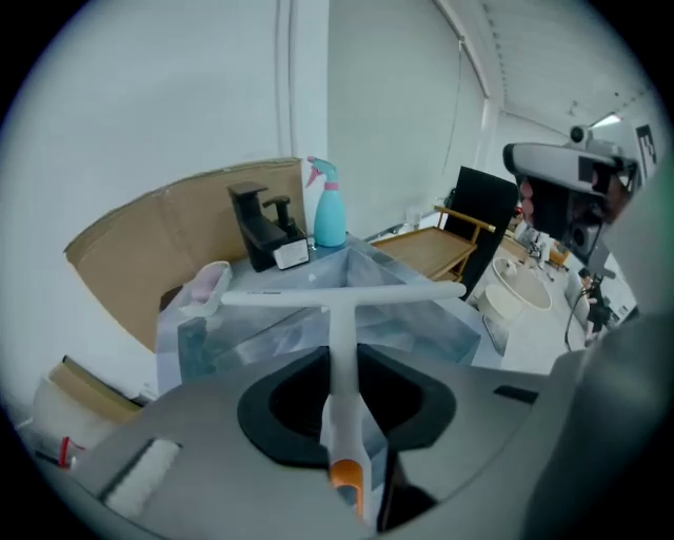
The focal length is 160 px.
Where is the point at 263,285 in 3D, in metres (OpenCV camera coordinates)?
(-0.145, 0.031, 0.293)

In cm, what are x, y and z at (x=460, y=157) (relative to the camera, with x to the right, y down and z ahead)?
(167.7, -153.1, 158.5)

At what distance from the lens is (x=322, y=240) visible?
385 mm

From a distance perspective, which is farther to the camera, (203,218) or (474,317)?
(203,218)

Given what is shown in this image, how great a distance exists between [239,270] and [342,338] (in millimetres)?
305

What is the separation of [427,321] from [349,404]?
0.26m

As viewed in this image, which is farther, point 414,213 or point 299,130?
point 414,213

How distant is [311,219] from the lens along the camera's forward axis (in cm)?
44.6

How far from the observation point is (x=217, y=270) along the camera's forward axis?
27.4 centimetres

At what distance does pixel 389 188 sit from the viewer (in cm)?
95.9

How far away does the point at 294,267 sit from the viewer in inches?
12.90

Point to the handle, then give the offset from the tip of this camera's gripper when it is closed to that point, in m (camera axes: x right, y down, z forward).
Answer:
(342,322), offset (-0.005, -0.015, 0.003)

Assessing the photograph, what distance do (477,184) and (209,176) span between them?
48.96 inches

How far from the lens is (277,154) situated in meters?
0.32

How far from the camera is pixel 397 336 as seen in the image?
1.100ft

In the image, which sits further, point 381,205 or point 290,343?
point 381,205

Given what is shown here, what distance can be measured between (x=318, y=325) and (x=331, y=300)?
0.27 m

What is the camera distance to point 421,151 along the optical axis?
38.59 inches
